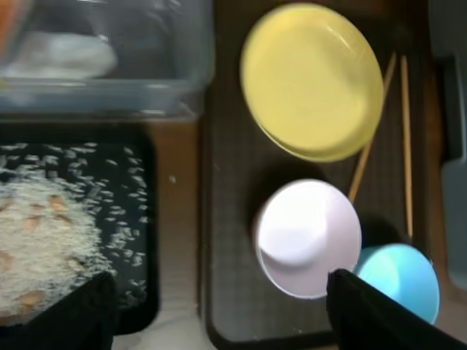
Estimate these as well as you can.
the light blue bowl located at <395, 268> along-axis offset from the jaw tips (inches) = 9
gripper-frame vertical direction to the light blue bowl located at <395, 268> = down
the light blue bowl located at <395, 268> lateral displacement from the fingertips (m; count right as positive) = 0.22
